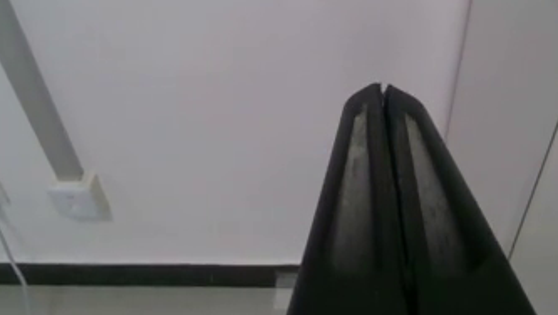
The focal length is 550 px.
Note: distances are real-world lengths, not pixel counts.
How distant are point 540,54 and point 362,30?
26.7 centimetres

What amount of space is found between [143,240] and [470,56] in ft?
2.02

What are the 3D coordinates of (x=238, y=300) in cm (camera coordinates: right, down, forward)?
(-6.8, 25.2, 99.7)

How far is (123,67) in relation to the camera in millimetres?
684

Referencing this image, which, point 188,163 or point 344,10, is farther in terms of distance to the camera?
point 188,163

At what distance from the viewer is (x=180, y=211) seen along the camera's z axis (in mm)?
881

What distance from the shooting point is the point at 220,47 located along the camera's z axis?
65.0cm

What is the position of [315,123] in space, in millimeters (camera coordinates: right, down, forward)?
(50, -46, 720)

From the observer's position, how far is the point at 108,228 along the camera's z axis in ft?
3.04

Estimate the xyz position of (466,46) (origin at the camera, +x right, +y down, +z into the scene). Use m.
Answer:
(0.211, -0.125, 0.592)

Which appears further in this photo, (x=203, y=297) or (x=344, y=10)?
(x=203, y=297)

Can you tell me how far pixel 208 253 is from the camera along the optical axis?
0.96 m

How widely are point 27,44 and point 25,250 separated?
0.45m

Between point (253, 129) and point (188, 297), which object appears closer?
point (253, 129)

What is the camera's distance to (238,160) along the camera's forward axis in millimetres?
787

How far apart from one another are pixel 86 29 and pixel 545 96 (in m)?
0.51

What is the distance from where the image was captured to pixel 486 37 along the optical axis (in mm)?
512

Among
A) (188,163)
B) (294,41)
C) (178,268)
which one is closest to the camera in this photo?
(294,41)

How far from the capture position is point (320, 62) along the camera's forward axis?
2.132 feet

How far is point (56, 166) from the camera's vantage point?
0.80m

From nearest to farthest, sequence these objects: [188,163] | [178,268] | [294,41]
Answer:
[294,41] < [188,163] < [178,268]

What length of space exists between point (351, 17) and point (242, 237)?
0.45m

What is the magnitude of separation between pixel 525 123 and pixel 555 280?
168mm
